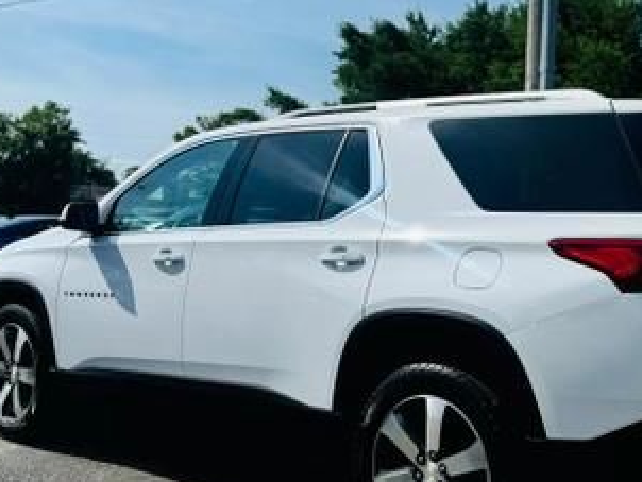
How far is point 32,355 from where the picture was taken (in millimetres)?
5864

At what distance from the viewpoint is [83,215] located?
546cm

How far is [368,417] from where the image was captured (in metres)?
3.90

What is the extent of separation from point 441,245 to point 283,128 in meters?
1.27

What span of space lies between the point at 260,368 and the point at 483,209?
4.09ft

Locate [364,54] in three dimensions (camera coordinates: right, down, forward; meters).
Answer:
(2.07, -8.89, 49.84)

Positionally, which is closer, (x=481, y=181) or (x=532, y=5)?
(x=481, y=181)

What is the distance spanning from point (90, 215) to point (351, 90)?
1762 inches

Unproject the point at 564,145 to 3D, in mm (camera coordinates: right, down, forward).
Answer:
(867, -343, 3674)

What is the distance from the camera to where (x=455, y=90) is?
1781 inches

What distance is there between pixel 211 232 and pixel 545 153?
1729 mm

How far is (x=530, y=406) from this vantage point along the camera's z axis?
3455 millimetres

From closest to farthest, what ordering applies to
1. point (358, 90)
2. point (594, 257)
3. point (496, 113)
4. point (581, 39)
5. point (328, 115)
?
point (594, 257) → point (496, 113) → point (328, 115) → point (581, 39) → point (358, 90)

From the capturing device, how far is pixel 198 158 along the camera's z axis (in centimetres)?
521

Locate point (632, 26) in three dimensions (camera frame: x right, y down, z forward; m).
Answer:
(11.45, -7.94, 37.66)

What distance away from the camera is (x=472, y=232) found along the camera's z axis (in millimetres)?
3733

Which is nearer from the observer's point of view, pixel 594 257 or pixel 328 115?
pixel 594 257

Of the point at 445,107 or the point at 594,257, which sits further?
the point at 445,107

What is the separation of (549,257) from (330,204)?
3.85 ft

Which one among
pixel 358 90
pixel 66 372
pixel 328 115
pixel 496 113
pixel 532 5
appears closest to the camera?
pixel 496 113

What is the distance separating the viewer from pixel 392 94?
47.2 meters

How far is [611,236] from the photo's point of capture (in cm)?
333

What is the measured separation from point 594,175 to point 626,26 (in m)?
36.5
